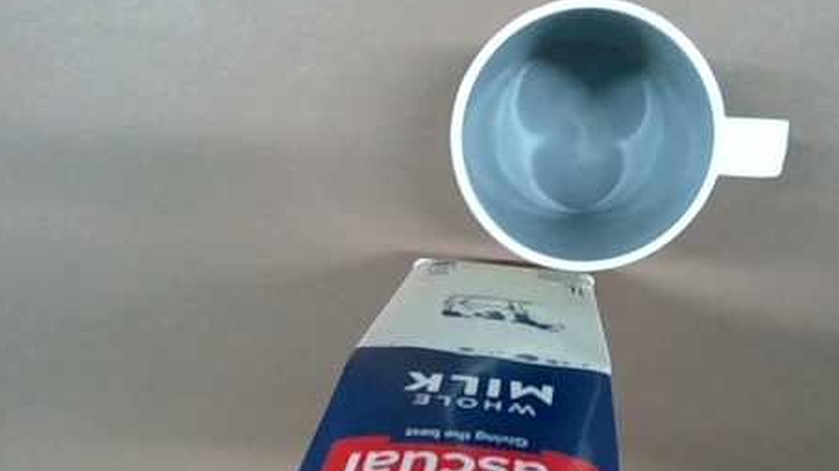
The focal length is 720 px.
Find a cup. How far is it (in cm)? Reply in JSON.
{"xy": [586, 130], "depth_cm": 30.6}
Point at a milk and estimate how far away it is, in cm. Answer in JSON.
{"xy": [457, 444], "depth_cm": 14.2}
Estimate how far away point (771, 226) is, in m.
0.313
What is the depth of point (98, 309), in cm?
35.8
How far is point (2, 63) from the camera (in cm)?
32.4
